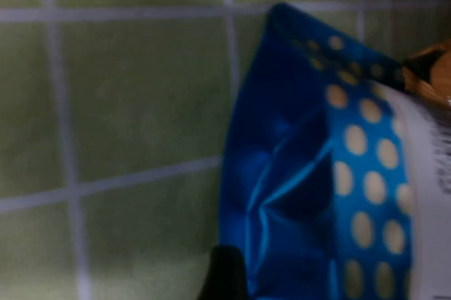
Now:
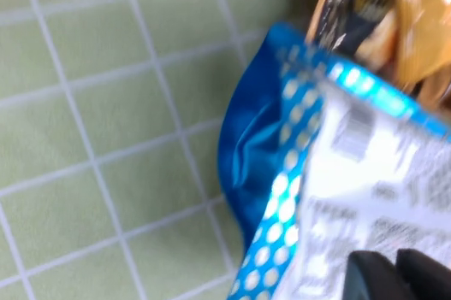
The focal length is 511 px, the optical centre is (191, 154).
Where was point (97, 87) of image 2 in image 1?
[107, 33]
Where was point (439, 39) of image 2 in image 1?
out of view
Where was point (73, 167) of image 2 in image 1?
[25, 191]
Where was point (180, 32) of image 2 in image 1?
out of view
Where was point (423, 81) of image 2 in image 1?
out of view
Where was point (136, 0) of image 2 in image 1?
out of view
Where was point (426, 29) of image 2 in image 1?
out of view
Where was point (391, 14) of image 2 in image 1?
out of view
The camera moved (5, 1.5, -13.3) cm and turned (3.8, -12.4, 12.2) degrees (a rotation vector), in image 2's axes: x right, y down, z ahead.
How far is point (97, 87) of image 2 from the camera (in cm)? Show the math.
Same point in image 1: (107, 33)
Lens distortion: small
Corrected for the turn = (107, 33) rotated by (-3.8, 12.4, -12.2) degrees = (199, 78)
Shift in x = 199 - 97 = 102 px
Pixels from centre = 199 - 191 = 8 px
Depth = (focal length * move right - pixels from centre * move ahead) / shift = (511 * 5 - 8 * (-13.3)) / 102 = (2555 - (-106.4)) / 102 = 2661.4 / 102 = 26.1 cm
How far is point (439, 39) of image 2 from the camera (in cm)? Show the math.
Same point in image 1: out of view, so can't triangulate
Estimated depth ≈ 27.4 cm
